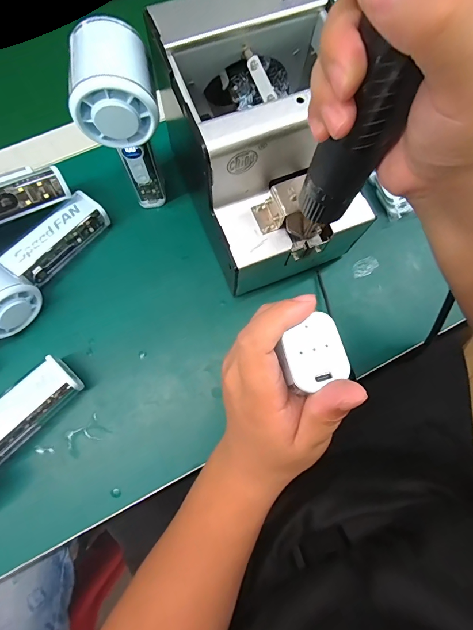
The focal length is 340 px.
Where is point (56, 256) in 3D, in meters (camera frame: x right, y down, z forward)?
(-0.170, -0.056, 0.317)

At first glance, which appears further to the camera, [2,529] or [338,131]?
[2,529]

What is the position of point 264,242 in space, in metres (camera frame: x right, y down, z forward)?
(0.022, -0.057, 0.265)

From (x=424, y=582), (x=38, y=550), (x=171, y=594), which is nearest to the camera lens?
(x=424, y=582)

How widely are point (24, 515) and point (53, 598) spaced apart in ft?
0.784

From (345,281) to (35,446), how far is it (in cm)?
33.4

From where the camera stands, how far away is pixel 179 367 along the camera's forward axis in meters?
0.320

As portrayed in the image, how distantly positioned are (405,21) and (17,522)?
1.371 feet

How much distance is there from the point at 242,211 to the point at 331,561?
0.275 metres

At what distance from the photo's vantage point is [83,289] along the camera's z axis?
33.5 cm

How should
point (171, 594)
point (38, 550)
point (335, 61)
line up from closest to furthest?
1. point (335, 61)
2. point (171, 594)
3. point (38, 550)

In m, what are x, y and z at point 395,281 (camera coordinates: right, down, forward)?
(0.161, -0.034, 0.339)

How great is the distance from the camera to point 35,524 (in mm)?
297

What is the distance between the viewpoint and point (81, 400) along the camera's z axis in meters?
0.306

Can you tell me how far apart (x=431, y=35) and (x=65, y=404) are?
0.334 metres

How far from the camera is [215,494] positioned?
22.4cm

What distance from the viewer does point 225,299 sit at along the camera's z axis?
1.102ft

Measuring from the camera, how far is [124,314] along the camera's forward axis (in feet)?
1.093

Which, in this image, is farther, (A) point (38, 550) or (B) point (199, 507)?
(A) point (38, 550)

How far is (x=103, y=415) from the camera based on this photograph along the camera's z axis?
1.007 ft

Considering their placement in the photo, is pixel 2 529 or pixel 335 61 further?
pixel 2 529

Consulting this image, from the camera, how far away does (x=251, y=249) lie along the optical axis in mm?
264

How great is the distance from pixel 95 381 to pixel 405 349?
0.989 feet
